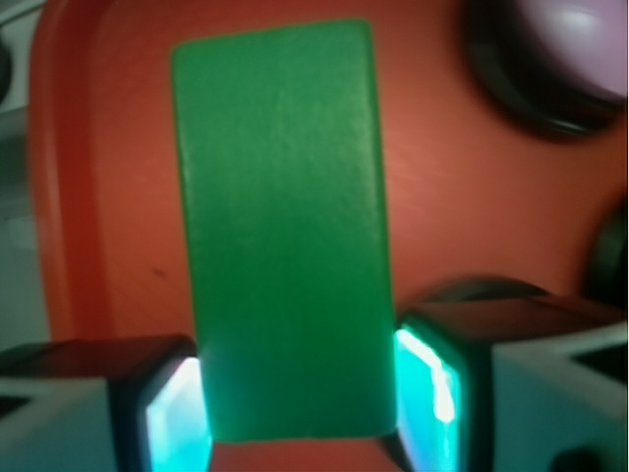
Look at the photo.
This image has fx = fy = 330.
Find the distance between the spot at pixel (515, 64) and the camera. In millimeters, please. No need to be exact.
100
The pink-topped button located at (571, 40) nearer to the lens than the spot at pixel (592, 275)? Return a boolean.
true
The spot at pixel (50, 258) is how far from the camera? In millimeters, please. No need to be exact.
118
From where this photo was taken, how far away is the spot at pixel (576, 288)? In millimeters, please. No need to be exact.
123
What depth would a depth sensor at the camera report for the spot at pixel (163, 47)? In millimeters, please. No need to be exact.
122
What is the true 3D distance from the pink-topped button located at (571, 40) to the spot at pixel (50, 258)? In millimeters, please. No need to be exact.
197
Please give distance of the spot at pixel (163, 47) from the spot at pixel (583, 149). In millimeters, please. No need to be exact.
173
